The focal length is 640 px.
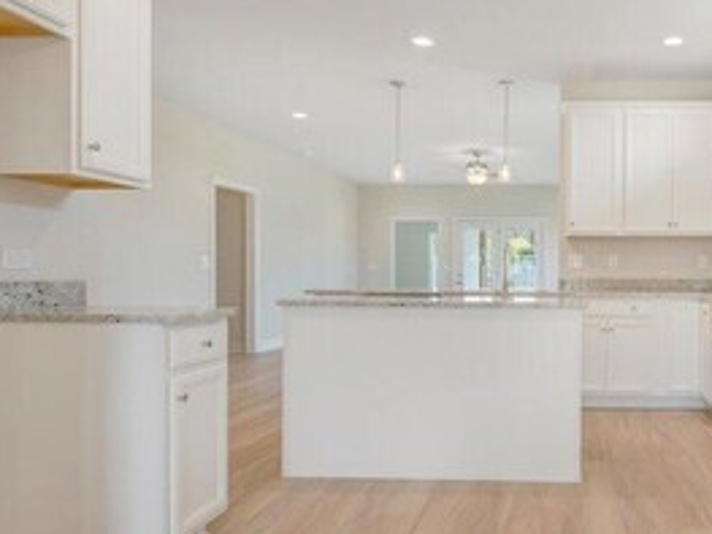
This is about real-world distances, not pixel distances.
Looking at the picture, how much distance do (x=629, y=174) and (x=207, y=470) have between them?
147 inches

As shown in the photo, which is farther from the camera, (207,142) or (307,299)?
(207,142)

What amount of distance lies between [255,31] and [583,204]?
267 centimetres

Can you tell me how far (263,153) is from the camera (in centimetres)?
879

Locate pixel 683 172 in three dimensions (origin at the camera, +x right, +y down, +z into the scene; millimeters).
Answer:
(2623, -777, 4620)

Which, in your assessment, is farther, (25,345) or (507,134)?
(507,134)

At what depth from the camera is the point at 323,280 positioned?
34.0 ft

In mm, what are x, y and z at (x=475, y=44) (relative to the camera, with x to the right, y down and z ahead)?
(909, -1618, 4629)

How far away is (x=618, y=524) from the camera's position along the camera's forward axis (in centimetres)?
246

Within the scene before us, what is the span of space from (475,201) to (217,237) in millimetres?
4159

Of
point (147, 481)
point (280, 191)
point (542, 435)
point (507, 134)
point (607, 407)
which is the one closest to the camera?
point (147, 481)

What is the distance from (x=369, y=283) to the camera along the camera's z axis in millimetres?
11472

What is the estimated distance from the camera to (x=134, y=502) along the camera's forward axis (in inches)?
97.9

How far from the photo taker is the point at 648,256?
16.5ft

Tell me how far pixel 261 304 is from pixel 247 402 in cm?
316

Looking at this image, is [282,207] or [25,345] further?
[282,207]

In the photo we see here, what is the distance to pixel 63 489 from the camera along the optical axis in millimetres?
2588

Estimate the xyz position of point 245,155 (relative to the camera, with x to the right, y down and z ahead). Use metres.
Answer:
(-1.13, -1.32, 8.40)

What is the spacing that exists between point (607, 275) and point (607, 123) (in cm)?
129

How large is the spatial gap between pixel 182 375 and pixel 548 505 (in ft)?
5.25

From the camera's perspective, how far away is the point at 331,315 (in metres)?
3.47

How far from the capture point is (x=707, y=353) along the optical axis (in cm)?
419

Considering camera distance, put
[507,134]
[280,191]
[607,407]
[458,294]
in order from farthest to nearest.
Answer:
[280,191], [507,134], [607,407], [458,294]
